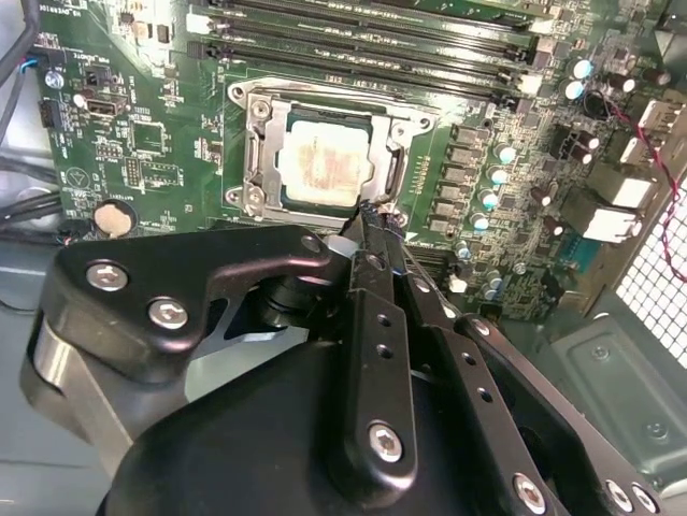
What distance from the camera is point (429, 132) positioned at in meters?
0.218

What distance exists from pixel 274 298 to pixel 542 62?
16.3 centimetres

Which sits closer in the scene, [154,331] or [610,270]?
[154,331]

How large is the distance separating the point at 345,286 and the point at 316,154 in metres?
0.119

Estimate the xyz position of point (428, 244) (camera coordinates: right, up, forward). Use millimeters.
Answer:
(50, 8, 254)

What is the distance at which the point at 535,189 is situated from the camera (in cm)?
23.3

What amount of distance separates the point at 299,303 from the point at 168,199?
16.0cm

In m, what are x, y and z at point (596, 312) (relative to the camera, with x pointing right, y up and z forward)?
(0.142, -0.031, 0.239)

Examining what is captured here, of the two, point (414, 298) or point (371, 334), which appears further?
point (414, 298)

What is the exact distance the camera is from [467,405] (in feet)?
0.256

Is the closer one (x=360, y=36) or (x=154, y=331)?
(x=154, y=331)

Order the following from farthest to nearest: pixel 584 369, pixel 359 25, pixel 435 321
pixel 584 369, pixel 359 25, pixel 435 321

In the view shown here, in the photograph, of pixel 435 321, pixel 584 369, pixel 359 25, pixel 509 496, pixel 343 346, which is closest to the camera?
pixel 509 496

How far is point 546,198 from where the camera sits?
0.744 ft

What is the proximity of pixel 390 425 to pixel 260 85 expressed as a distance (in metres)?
0.181

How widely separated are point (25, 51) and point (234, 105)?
0.087 m

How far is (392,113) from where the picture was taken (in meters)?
0.212

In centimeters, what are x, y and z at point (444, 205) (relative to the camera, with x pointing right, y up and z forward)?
(5.5, 2.9, 23.4)

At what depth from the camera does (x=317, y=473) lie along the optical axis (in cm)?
6.1

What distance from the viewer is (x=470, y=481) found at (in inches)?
2.72

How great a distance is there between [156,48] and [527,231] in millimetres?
219

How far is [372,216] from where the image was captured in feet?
0.520

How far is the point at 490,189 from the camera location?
0.235m
